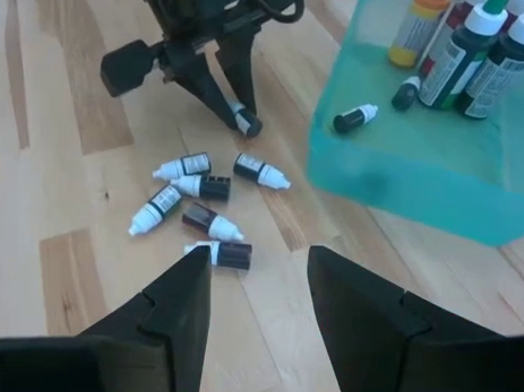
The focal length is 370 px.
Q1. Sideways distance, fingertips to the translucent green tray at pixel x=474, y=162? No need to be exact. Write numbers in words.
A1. right twenty-two centimetres

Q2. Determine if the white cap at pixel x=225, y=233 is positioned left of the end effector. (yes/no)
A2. yes

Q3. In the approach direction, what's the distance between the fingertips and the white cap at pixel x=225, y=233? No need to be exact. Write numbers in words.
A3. fifteen centimetres

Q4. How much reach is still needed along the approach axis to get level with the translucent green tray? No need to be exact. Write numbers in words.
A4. twenty-three centimetres

